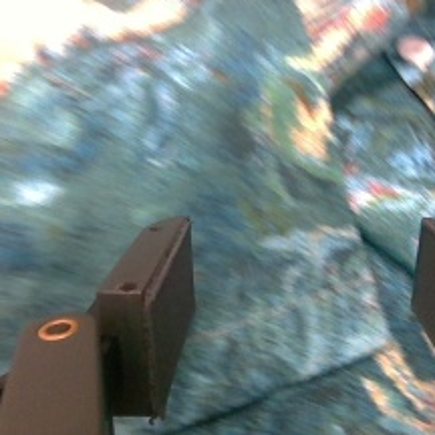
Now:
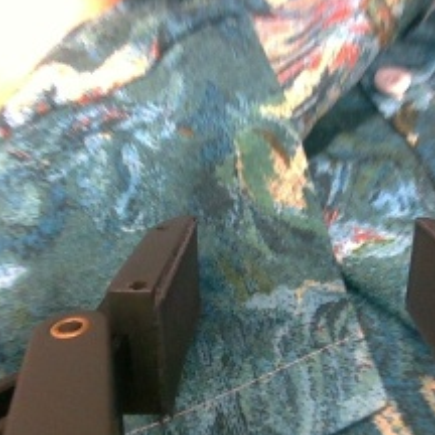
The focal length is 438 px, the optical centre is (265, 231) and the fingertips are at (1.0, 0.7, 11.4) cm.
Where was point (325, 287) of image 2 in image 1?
[339, 233]
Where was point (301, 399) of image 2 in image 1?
[308, 333]
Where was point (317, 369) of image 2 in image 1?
[325, 308]
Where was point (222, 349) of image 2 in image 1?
[235, 283]
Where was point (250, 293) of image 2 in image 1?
[267, 233]
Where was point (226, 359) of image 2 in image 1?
[238, 292]
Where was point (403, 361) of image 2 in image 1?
[407, 307]
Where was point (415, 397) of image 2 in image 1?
[417, 339]
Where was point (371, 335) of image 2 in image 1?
[380, 282]
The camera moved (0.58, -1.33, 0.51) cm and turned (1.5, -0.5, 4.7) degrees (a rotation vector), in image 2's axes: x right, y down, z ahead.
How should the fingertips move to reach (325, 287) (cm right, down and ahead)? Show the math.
In image 1: (339, 233)
Lens distortion: small
With the camera's turn undone = (339, 233) rotated by (-1.5, 0.5, -4.7) degrees = (343, 238)
Disparity in y = 238 - 287 = -49 px
Pixels from centre = 238 - 231 = 7 px
Depth = (focal length · move down - pixels from centre · move ahead) / disparity = (438 · (-1.33) - 7 · 0.51) / (-49) = (-582.54 - 3.57) / (-49) = -586.11 / (-49) = 12.0 cm
Right of the camera = (x - centre x) · depth / focal length = (325 - 265) · 12.0 / 438 = 1.6 cm
Down from the camera = (y - centre y) · depth / focal length = (287 - 231) · 12.0 / 438 = 1.5 cm
Offset = (right, down, depth) - fingertips = (1.6, 1.5, 12.0) - (1.0, 0.7, 11.4) = (0.6, 0.8, 0.6) cm
Between the fingers? yes
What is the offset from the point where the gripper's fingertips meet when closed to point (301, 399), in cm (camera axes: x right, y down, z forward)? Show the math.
In image 1: (308, 333)
Lens distortion: small
With the camera's turn undone = (308, 333) rotated by (-1.5, 0.5, -4.7) degrees = (321, 341)
Disparity in y = 341 - 399 = -58 px
Pixels from centre = 341 - 231 = 110 px
Depth = (focal length · move down - pixels from centre · move ahead) / disparity = (438 · (-1.33) - 110 · 0.51) / (-58) = (-582.54 - 56.1) / (-58) = -638.64 / (-58) = 11.0 cm
Right of the camera = (x - centre x) · depth / focal length = (301 - 265) · 11.0 / 438 = 0.9 cm
Down from the camera = (y - centre y) · depth / focal length = (399 - 231) · 11.0 / 438 = 4.2 cm
Offset = (right, down, depth) - fingertips = (0.9, 4.2, 11.0) - (1.0, 0.7, 11.4) = (-0.1, 3.5, -0.4) cm
Between the fingers? no
